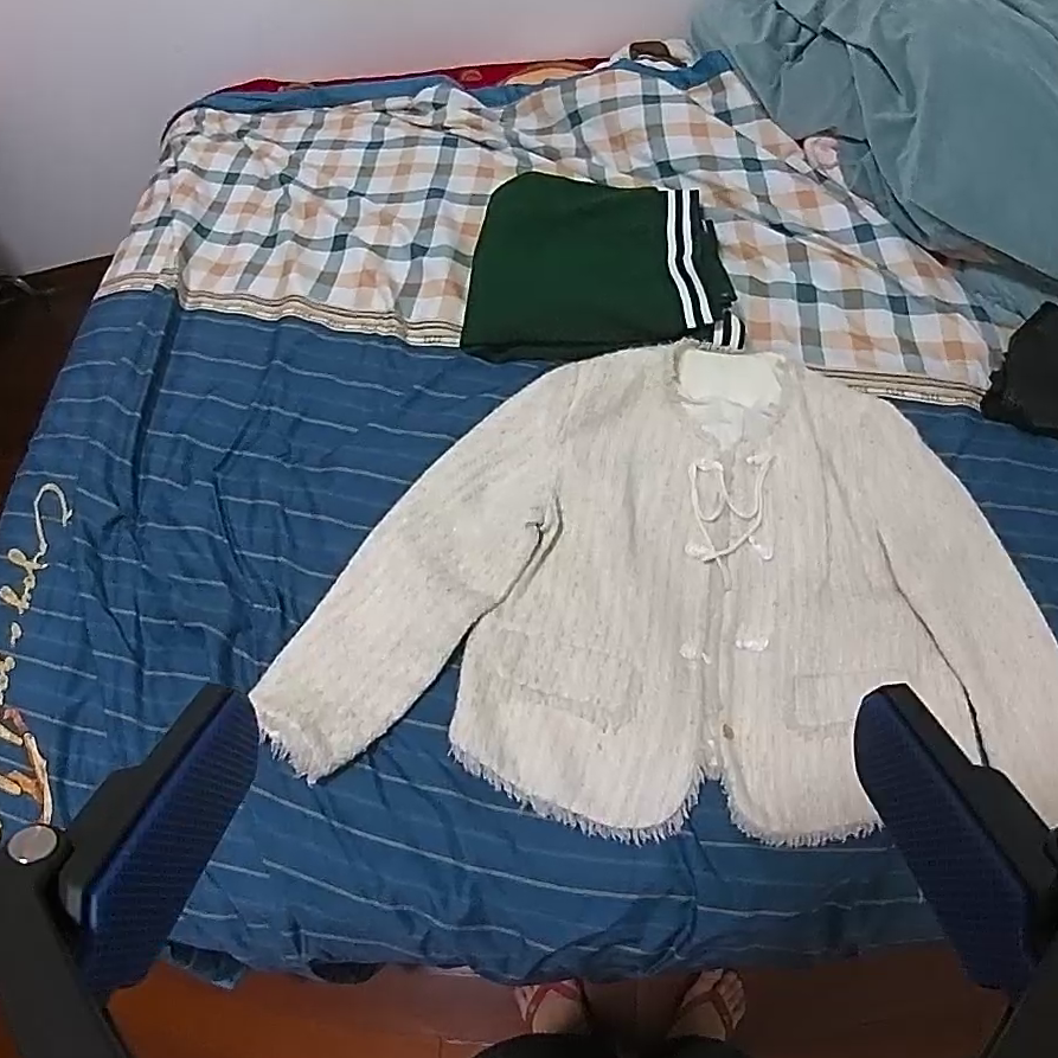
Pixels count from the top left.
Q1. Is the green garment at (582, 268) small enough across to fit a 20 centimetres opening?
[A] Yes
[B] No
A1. B

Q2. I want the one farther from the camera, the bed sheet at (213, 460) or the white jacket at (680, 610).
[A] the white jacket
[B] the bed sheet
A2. B

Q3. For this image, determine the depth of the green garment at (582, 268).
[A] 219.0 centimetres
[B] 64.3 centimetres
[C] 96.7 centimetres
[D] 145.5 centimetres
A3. C

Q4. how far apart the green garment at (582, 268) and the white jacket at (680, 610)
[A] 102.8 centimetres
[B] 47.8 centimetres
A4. B

